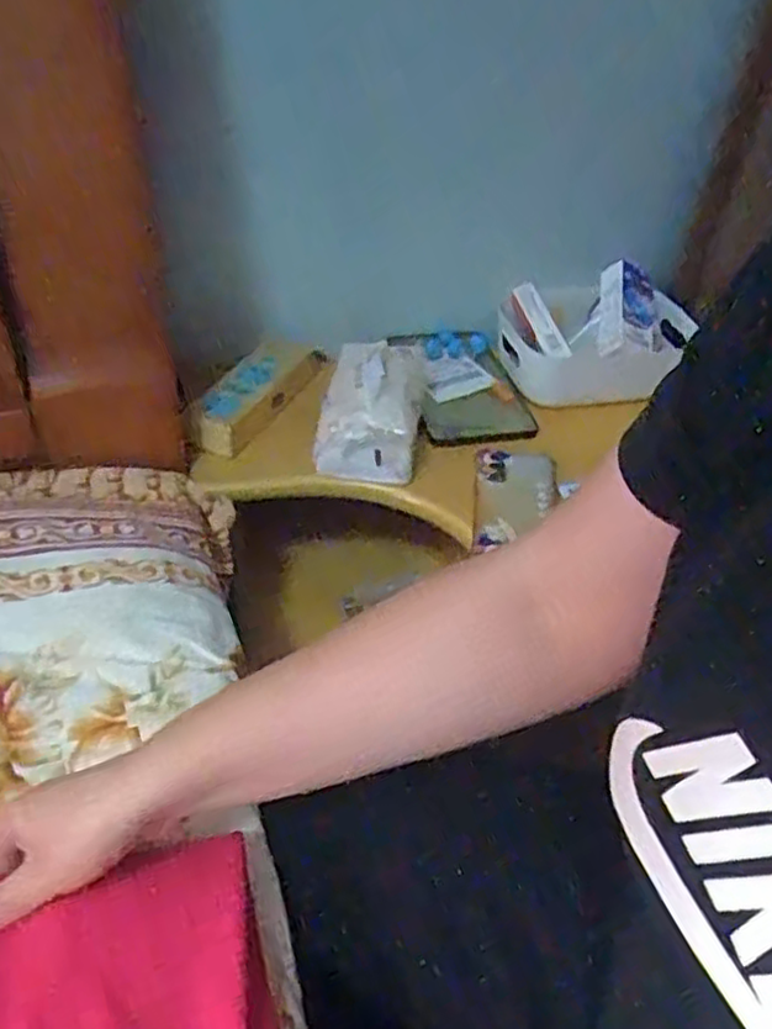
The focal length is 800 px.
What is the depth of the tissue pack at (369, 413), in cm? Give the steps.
Edges: (381, 340), (359, 482)
True size: about 13.6 cm
Size in pixels = sqrt((381 - 359)^2 + (482 - 340)^2) = 144 px
Distance from the camera = focal length * true size / size in pixels = 800 * 13.6 / 144 = 75.6 cm
